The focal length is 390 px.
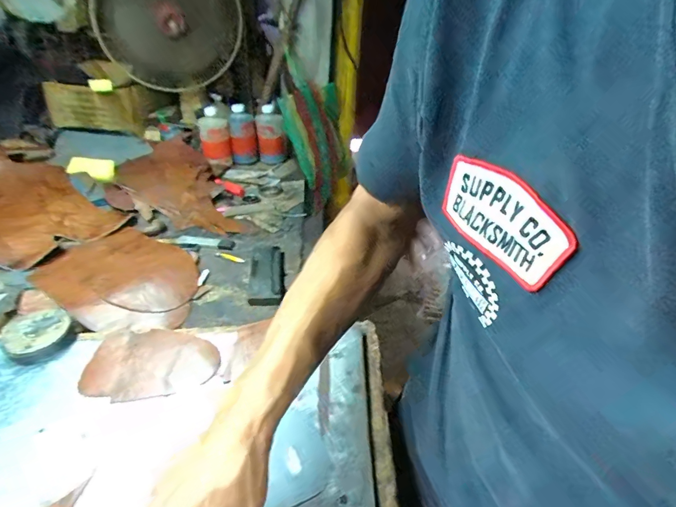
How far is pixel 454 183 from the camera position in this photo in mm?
229

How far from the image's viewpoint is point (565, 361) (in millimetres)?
200

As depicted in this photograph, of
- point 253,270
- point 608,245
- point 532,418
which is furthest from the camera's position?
point 253,270

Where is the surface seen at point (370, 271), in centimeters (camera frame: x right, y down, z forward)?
(3.1, 1.7, 37.4)

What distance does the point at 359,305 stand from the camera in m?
0.372

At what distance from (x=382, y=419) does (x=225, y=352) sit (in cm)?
20.6

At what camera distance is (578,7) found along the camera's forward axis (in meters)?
0.162

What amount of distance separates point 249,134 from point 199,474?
966 mm

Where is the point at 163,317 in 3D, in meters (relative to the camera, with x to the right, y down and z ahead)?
(-0.259, 0.095, 0.581)

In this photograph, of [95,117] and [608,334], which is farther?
[95,117]

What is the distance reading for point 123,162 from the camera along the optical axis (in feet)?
3.401

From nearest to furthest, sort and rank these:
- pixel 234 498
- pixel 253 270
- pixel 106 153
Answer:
1. pixel 234 498
2. pixel 253 270
3. pixel 106 153

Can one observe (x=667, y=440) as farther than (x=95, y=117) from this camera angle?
No

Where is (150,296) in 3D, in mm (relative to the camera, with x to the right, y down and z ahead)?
(-289, 66, 601)

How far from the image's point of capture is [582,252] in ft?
0.572

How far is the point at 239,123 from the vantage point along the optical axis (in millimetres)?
1029

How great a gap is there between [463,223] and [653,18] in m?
0.117

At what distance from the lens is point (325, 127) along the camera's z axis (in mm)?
1109

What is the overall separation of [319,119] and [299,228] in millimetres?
413

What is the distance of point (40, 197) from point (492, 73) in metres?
0.981

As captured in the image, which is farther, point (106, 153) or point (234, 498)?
point (106, 153)

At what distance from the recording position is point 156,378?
1.545 ft

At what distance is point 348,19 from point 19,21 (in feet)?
3.347
